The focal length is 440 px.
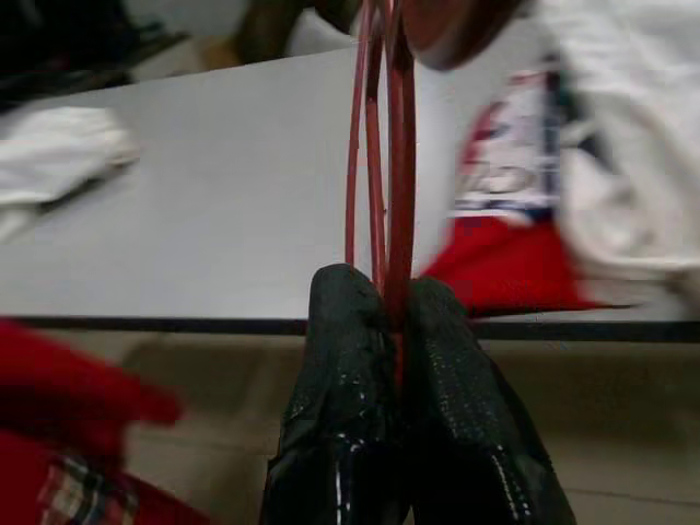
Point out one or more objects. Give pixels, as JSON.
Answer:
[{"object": "thin red wire hanger", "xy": [377, 164]}]

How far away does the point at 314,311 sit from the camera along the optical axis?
0.078 metres

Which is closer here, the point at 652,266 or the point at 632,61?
the point at 652,266

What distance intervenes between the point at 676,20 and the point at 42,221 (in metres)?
0.559

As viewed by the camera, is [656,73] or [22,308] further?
[22,308]

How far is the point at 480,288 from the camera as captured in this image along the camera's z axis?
0.233m

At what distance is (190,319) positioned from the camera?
0.294 meters

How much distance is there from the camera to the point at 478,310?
22.7cm

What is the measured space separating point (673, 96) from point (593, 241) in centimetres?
9.5

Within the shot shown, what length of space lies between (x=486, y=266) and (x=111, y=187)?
43.9cm

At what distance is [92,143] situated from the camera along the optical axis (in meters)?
0.477

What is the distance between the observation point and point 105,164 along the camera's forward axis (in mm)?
491

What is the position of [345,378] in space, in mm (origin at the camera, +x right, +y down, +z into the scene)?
(0, 17, 60)

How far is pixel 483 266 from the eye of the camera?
0.244 meters

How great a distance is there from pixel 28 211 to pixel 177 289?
265mm

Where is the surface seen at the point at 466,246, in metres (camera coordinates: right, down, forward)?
(0.069, -0.004, 0.260)

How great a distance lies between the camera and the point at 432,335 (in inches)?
2.81

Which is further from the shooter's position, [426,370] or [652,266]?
[652,266]
